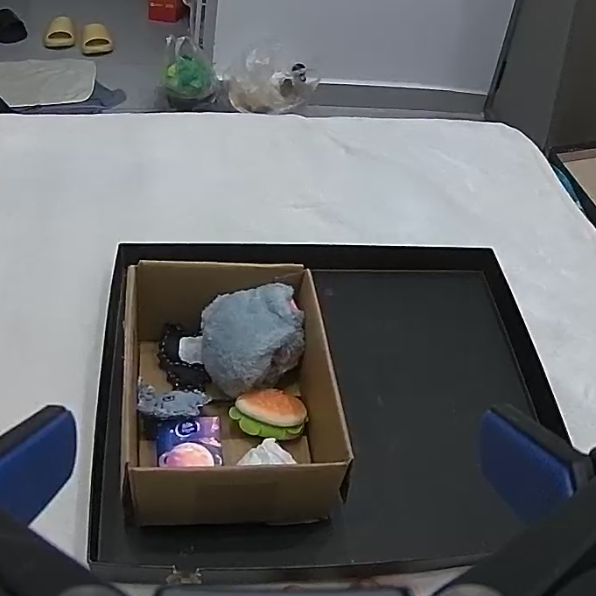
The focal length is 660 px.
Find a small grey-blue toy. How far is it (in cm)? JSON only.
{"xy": [255, 335], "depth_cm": 46.8}
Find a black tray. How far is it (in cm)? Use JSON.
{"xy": [430, 343], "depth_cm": 57.9}
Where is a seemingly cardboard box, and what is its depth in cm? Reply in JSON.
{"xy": [163, 291], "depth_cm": 50.4}
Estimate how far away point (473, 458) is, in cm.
49.1
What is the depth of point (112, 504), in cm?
42.9
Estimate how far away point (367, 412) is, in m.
0.517
